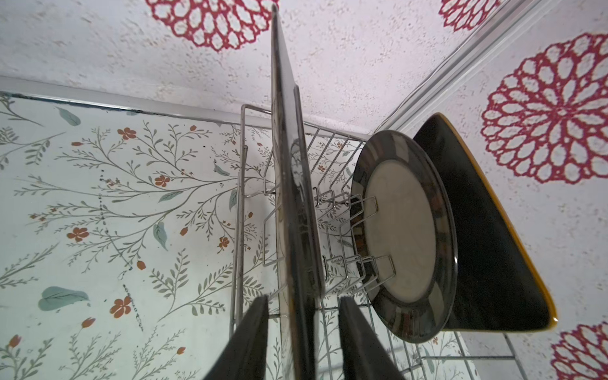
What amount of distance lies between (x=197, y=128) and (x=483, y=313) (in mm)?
405

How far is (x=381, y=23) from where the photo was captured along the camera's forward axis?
1.129ft

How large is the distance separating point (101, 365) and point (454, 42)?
0.659 meters

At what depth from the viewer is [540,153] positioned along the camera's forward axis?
361 millimetres

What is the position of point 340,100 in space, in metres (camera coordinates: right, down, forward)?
(0.079, -0.183, 0.470)

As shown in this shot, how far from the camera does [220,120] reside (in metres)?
0.363

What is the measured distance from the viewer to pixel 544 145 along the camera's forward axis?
1.172 feet

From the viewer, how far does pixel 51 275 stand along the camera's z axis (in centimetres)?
19.9

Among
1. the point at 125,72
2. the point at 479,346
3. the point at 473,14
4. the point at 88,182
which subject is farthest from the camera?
the point at 479,346

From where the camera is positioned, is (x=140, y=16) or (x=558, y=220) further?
(x=558, y=220)

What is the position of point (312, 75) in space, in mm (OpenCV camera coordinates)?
(15, -197, 394)

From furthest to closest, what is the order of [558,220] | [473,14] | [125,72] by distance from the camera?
[473,14] > [558,220] > [125,72]

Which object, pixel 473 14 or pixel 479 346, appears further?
pixel 479 346

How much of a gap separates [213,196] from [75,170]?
0.472 ft

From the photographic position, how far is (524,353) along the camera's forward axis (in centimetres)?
38.6

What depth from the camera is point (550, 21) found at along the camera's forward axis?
345 millimetres

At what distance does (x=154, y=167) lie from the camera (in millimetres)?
281

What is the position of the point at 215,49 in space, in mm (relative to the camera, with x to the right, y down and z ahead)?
(-129, -190, 312)

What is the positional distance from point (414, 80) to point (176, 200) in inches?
20.20

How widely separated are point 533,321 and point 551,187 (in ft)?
1.032

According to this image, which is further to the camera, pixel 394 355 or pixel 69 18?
pixel 394 355

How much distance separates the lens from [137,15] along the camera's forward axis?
0.838 ft

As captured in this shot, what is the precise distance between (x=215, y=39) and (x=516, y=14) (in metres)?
0.496
